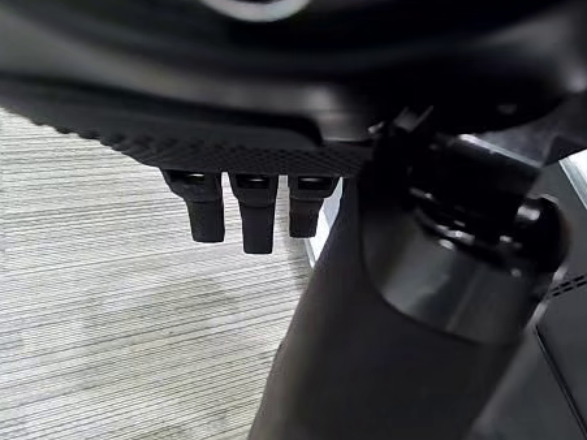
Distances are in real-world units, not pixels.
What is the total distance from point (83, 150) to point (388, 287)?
2.684ft

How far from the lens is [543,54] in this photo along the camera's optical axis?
0.172 feet

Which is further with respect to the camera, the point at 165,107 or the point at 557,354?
the point at 557,354

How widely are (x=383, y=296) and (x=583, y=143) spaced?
0.046m

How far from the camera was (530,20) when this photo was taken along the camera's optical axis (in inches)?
1.89

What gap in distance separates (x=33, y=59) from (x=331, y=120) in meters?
0.041

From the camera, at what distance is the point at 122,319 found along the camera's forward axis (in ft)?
2.118

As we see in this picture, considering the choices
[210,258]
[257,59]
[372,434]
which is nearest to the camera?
[257,59]

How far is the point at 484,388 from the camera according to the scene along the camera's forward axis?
0.242 feet

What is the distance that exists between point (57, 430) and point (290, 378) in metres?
0.628

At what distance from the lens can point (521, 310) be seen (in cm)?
6.7

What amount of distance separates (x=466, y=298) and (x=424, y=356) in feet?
0.048

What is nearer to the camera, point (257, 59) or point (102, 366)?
point (257, 59)

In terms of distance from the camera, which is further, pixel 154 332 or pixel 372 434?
pixel 154 332

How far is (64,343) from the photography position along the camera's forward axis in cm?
61.0

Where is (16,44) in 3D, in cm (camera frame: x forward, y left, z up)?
(5.1, 3.4, 2.1)

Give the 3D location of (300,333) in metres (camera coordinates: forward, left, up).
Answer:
(0.094, -0.002, -0.028)

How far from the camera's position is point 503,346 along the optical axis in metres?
0.069

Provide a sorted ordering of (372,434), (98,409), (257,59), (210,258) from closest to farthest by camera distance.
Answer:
1. (257,59)
2. (372,434)
3. (98,409)
4. (210,258)

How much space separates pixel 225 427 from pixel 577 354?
21.97 inches

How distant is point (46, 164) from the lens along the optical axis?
73.4cm

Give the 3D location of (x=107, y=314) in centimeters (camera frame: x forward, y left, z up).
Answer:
(64.3, 30.3, -15.4)

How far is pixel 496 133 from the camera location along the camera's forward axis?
6.6 centimetres
